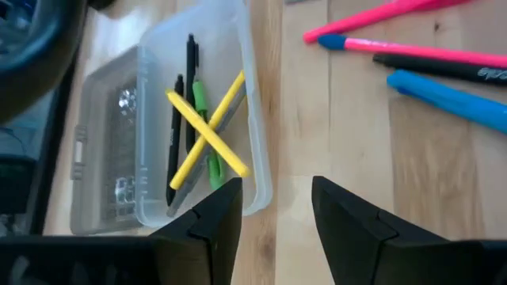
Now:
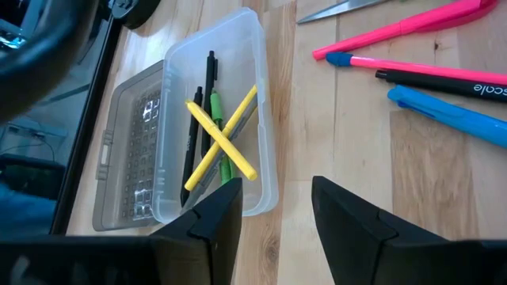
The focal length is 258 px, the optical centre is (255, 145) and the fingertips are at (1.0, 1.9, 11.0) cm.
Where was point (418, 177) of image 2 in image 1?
[420, 168]
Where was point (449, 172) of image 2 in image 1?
[453, 163]
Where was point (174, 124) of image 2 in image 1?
[154, 118]
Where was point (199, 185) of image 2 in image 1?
[185, 183]
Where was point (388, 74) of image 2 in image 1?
[386, 58]
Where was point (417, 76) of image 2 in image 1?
[417, 59]
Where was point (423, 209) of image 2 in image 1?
[426, 201]
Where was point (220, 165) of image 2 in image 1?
[208, 160]
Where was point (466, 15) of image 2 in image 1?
out of view
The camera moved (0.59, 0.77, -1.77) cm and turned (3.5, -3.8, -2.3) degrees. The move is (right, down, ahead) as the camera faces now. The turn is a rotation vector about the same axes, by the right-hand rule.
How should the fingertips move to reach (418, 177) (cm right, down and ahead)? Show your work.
Same point in image 1: (420, 168)
Lens distortion: small
Corrected for the turn = (420, 168) rotated by (-3.5, 3.8, 2.3) degrees = (445, 193)
Disparity in x = 445 - 418 = 27 px
Pixels from centre = 445 - 255 = 190 px
Depth = (focal length · move right - pixels from centre · move ahead) / disparity = (258 · 0.59 - 190 · (-1.77)) / 27 = (152.22 - (-336.3)) / 27 = 488.52 / 27 = 18.1 cm
Right of the camera ≈ 11.6 cm
Down from the camera ≈ 2.3 cm
From the fingertips = (right, down, depth) - fingertips = (11.6, 2.3, 18.1) - (1.0, 1.9, 11.0) = (10.6, 0.4, 7.1) cm
Would the fingertips close on that exact spot? no
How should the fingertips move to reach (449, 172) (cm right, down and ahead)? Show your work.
Same point in image 1: (453, 163)
Lens distortion: small
Corrected for the turn = (453, 163) rotated by (-3.5, 3.8, 2.3) degrees = (482, 189)
Disparity in x = 482 - 449 = 33 px
Pixels from centre = 482 - 255 = 227 px
Depth = (focal length · move right - pixels from centre · move ahead) / disparity = (258 · 0.59 - 227 · (-1.77)) / 33 = (152.22 - (-401.79)) / 33 = 554.01 / 33 = 16.8 cm
Right of the camera ≈ 12.9 cm
Down from the camera ≈ 1.8 cm
From the fingertips = (right, down, depth) - fingertips = (12.9, 1.8, 16.8) - (1.0, 1.9, 11.0) = (11.9, -0.1, 5.8) cm
Would the fingertips close on that exact spot? no
